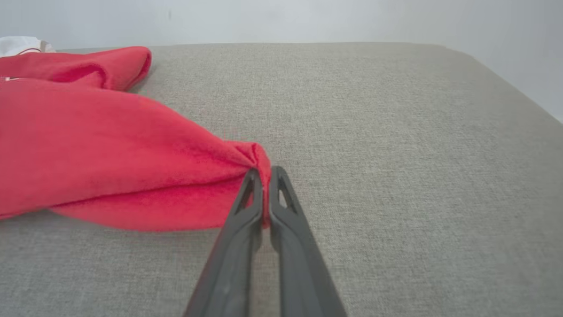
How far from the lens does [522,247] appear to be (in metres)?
0.147

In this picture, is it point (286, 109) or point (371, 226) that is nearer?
point (371, 226)

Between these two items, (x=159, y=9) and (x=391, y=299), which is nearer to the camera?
(x=391, y=299)

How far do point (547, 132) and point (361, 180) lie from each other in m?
0.197

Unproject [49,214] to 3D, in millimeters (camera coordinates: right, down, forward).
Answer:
(-142, 34, 152)

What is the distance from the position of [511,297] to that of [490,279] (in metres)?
0.012

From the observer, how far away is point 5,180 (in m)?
0.138

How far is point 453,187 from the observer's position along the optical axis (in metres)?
0.176

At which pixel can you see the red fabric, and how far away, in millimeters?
(94, 158), 140 millimeters

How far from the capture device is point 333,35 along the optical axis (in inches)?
21.90

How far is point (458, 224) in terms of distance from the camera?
0.513ft

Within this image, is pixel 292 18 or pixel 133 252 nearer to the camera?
pixel 133 252

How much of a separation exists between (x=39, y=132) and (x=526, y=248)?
11.65 inches

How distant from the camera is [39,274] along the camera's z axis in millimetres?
129

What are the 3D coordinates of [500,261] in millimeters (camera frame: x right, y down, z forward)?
(122, 57, 141)

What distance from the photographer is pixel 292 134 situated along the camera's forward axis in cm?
20.7

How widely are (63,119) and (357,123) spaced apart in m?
0.207

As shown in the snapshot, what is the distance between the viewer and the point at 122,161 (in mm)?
138
